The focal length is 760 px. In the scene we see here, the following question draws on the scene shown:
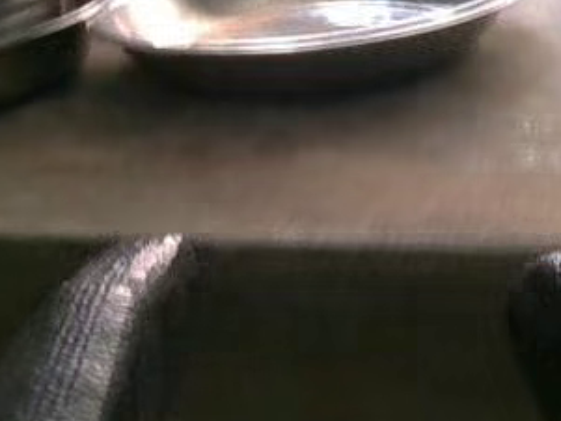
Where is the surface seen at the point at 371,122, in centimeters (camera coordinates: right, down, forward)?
(3.2, -3.0, 25.7)

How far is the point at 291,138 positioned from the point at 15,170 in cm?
9.3

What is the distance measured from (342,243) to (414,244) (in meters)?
0.018

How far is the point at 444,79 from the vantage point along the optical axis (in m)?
0.288

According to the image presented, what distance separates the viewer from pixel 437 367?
201 mm

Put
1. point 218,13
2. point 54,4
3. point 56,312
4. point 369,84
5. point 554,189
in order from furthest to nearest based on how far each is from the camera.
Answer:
1. point 218,13
2. point 54,4
3. point 369,84
4. point 554,189
5. point 56,312

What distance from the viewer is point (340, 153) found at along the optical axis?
23.7 centimetres

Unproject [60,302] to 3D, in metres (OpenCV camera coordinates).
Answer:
(-0.021, 0.009, 0.076)

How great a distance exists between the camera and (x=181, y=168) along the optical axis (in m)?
0.241

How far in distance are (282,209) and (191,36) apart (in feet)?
0.579

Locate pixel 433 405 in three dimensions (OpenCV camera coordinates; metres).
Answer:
(0.042, 0.053, 0.208)

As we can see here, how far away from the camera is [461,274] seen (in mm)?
185

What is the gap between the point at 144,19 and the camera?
34.1cm

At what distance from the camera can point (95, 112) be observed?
0.299 m

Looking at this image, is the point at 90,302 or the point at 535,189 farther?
the point at 535,189

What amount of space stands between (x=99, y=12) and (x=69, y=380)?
0.286m

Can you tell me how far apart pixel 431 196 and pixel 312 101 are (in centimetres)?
8.6

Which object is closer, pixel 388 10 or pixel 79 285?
pixel 79 285

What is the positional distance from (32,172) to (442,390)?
0.487 ft

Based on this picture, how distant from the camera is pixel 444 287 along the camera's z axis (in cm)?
18.8

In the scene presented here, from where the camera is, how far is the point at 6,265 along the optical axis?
0.728 feet

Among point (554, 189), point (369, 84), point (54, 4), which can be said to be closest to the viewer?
point (554, 189)

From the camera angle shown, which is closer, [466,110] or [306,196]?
[306,196]
